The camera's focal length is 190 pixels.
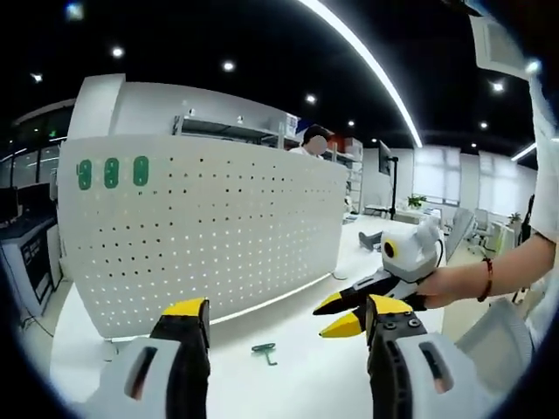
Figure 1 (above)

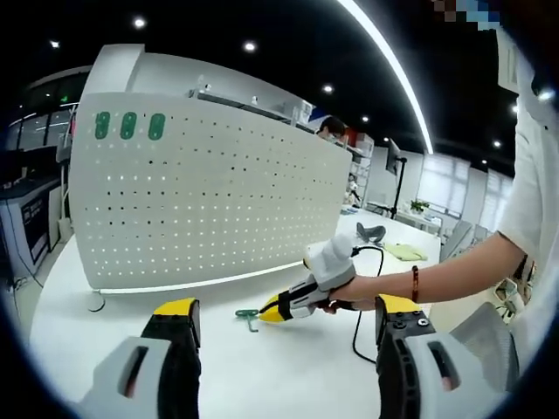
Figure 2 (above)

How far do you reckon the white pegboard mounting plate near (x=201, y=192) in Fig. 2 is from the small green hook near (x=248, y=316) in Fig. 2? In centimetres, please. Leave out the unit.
24.5
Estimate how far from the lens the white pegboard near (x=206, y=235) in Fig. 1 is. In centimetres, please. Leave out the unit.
30.5
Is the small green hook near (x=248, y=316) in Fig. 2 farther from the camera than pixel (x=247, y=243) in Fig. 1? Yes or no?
no
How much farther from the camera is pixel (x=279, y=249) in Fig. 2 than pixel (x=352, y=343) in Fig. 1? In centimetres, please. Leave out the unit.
19.5
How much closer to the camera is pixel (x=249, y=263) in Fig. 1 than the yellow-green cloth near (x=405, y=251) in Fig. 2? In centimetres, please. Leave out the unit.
41.0
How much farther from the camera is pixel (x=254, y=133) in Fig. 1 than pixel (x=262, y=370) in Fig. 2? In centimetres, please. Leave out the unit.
241.6
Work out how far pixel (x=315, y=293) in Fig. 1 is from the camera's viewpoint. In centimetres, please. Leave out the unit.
48.8
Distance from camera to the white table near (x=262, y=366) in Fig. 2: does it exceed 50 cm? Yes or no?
no
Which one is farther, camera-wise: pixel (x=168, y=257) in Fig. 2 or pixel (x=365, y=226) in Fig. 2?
pixel (x=365, y=226) in Fig. 2
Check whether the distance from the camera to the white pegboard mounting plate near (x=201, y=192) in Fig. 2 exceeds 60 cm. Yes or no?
no
